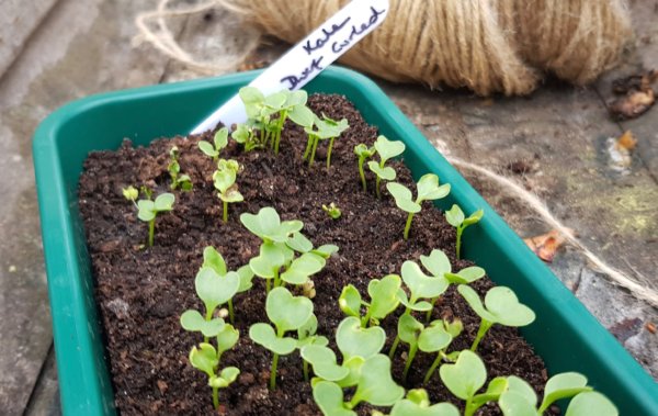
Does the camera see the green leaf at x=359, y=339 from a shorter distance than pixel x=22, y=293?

yes

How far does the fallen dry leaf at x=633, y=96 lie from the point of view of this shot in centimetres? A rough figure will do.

approximately 63 centimetres

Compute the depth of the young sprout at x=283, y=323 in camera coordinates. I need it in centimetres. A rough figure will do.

approximately 33 centimetres

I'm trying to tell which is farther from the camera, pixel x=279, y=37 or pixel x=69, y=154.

pixel x=279, y=37

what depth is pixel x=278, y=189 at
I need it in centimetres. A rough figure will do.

approximately 43 centimetres

